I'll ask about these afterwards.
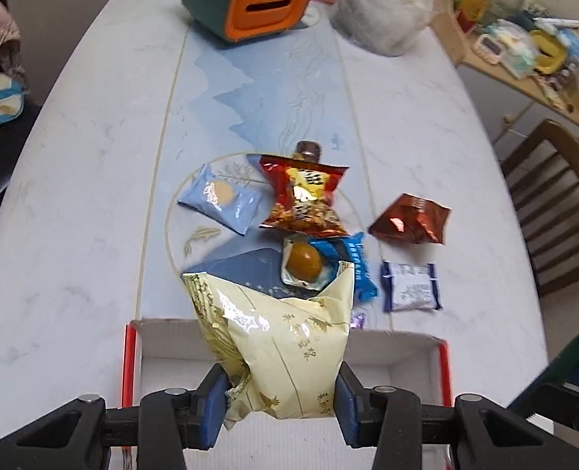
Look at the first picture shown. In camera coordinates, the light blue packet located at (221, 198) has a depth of 46 centimetres.
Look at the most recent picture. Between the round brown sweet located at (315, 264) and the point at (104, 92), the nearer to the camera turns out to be the round brown sweet located at (315, 264).
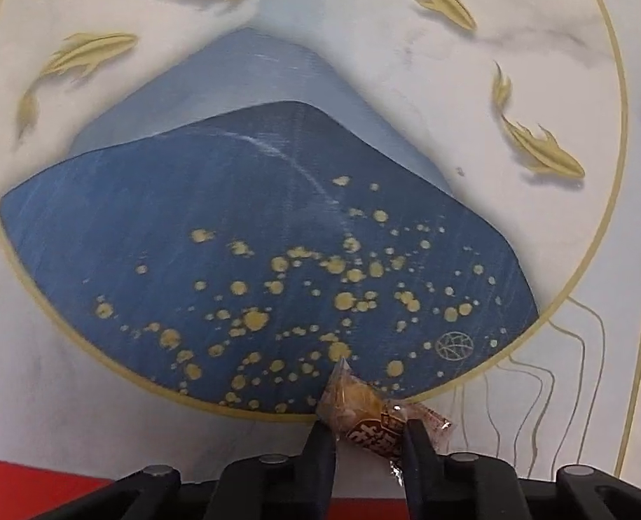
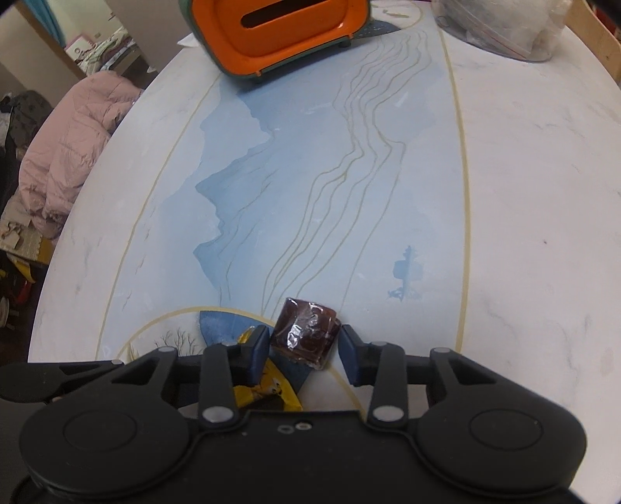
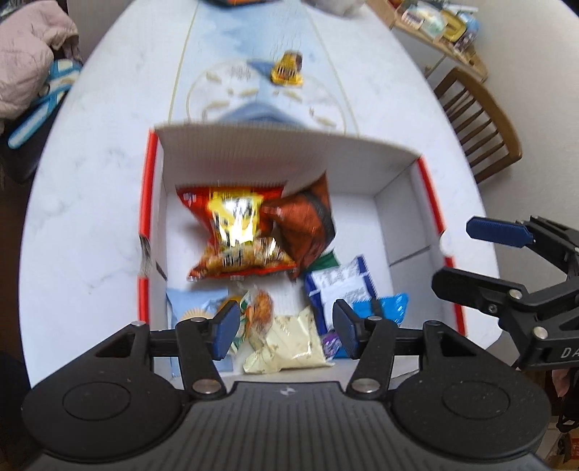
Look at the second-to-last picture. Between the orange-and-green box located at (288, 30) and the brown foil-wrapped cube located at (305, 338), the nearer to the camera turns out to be the brown foil-wrapped cube.
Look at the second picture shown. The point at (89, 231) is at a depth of 16 centimetres.
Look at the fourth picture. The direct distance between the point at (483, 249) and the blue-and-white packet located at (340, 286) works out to 36 centimetres.
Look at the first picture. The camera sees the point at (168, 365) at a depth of 36 centimetres.
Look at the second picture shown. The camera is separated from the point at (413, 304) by 17 centimetres.
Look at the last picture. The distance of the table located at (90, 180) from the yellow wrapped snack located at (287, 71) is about 34 centimetres.
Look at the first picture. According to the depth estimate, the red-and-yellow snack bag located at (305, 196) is 44 centimetres from the camera.
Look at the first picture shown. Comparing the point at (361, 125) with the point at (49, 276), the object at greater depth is the point at (361, 125).
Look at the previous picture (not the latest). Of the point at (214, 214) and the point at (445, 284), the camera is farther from the point at (214, 214).
